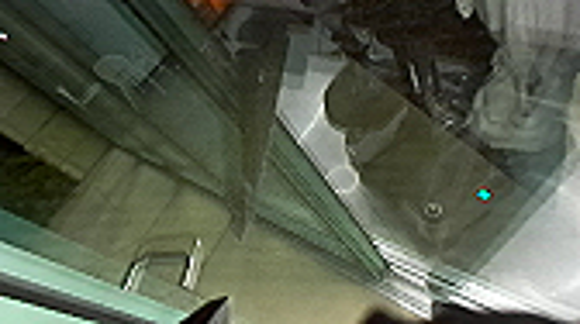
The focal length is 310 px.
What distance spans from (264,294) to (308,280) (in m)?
0.251

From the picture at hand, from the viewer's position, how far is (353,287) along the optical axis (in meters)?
1.430

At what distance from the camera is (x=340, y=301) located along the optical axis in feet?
4.703

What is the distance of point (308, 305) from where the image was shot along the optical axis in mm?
1485

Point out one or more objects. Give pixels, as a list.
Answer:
- U-shaped metal handle [163,260]
- floor track [405,280]

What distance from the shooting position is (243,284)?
5.203ft

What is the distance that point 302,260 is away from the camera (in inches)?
61.07

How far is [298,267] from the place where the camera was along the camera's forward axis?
155.6cm

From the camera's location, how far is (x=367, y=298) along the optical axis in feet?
4.559

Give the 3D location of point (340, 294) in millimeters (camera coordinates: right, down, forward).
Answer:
(234, 616, 1442)

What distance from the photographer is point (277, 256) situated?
5.180 feet

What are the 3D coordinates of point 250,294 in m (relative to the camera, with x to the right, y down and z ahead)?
(-0.197, 0.671, 1.572)
